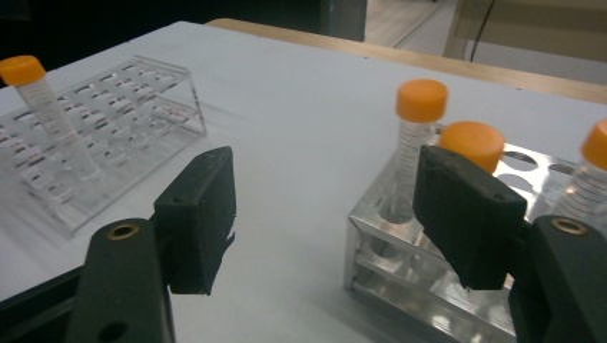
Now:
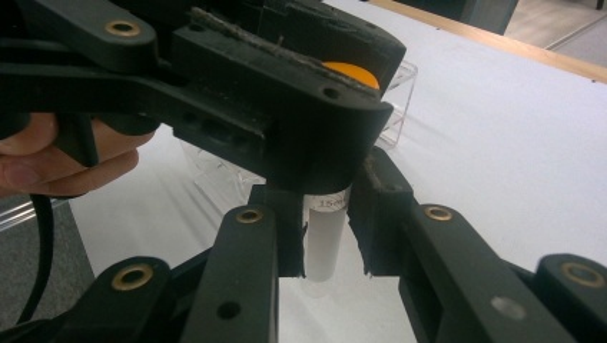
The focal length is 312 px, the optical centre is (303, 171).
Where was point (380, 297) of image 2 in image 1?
hidden
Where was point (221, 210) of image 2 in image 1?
[47, 218]
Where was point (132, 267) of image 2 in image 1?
on the gripper
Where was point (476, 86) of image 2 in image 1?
[280, 76]
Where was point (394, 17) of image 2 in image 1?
[224, 33]
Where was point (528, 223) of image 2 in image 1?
[298, 164]
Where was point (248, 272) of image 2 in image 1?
on the gripper
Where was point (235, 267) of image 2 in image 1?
on the gripper
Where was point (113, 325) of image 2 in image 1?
on the gripper
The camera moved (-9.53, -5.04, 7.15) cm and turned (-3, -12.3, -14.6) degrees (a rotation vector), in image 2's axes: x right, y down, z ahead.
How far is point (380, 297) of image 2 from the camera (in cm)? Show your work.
Match in image 1: hidden, so can't triangulate
Estimated depth ≈ 17.8 cm
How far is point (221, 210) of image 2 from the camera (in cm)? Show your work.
Match in image 1: (47, 218)
Lens distortion: small
Without the rotation = (47, 218) rotated by (3, 12.3, 14.6) degrees = (142, 147)
Shift in x = 142 − 221 = -79 px
Pixels from centre = 142 − 303 = -161 px
Depth = (focal length × move right − pixels from centre × move ahead) / shift = (312 × (-9.53) − (-161) × 7.15) / (-79) = (-2973.36 − (-1151.15)) / (-79) = -1822.21 / (-79) = 23.1 cm
